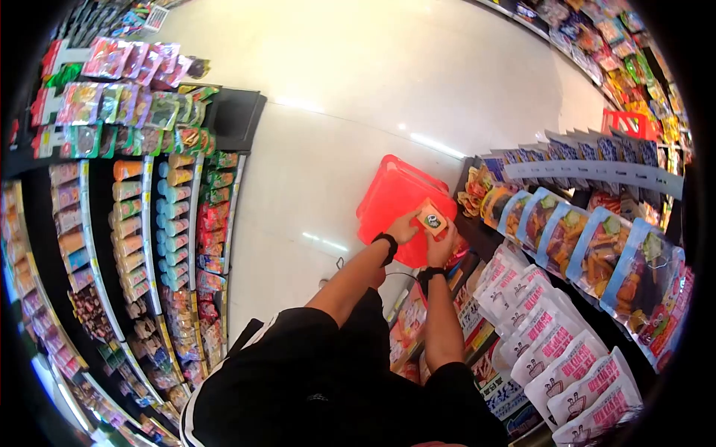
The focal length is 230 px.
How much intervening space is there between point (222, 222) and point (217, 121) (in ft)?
2.123

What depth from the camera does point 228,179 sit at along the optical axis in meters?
1.229

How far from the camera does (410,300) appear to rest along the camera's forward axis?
1158mm

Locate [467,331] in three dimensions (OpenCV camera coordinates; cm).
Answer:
(40.7, 40.7, 65.4)

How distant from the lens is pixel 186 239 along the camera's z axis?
3.385 feet

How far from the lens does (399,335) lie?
1119 millimetres

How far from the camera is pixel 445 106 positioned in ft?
5.050

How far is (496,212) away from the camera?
526mm

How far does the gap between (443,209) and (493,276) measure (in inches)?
13.73

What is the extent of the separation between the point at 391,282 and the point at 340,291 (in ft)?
3.769

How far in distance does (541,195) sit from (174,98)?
1180mm

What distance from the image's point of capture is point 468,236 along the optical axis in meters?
0.821

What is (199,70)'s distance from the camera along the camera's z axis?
64.3 cm

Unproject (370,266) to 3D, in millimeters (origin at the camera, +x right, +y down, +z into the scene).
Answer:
(38, 99, 435)

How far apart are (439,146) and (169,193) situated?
1779 mm

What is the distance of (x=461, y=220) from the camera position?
936 mm

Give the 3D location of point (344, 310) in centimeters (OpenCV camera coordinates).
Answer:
(-1.0, 15.6, 35.3)
